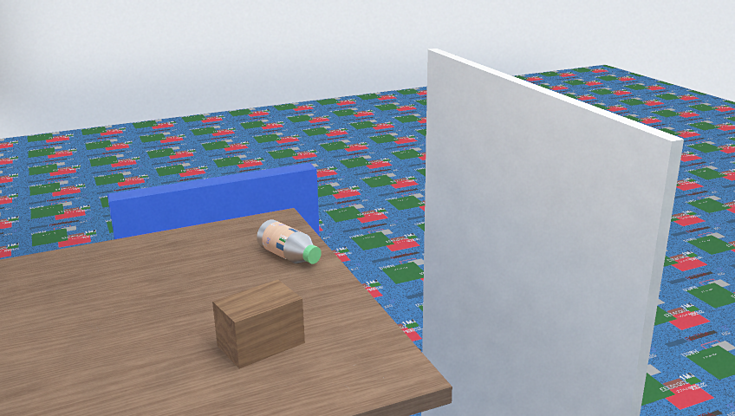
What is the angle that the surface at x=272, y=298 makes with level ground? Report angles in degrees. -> 0
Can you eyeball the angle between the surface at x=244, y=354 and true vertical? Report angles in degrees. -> 0
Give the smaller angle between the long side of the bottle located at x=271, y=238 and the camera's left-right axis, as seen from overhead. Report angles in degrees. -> 45
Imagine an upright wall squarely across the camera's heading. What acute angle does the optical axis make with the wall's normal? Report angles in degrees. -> 23
